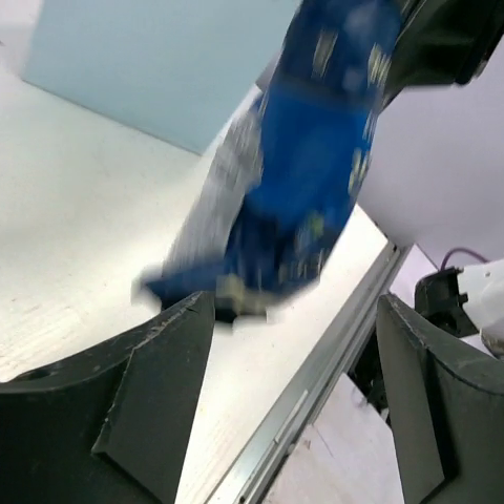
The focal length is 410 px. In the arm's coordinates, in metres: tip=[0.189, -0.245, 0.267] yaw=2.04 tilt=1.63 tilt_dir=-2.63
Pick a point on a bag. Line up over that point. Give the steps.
Bag: pixel (295, 179)
Going straight down, the gripper lands at: (77, 466)
Gap right in the image ≈ -0.010 m, ignoring height (the point only appears right of the landing spot because of the viewpoint)
Gap up in the image ≈ 0.052 m
Image right, in the arm's axes = (cos(yaw), sin(yaw)) = (cos(2.04), sin(2.04)) = (-0.452, 0.892)
Image up, in the arm's axes = (-sin(yaw), cos(yaw)) = (-0.892, -0.452)
Move = gap right * image right + gap up * image up = -0.010 * (-0.452, 0.892) + 0.052 * (-0.892, -0.452) = (-0.042, -0.032) m
New position = tip + move = (0.189, -0.245) + (-0.042, -0.032) = (0.147, -0.277) m
Distance to move = sqrt((-0.042)^2 + (-0.032)^2) = 0.053 m
Already lined up (within 0.02 m)? 0.053 >= 0.02, so no
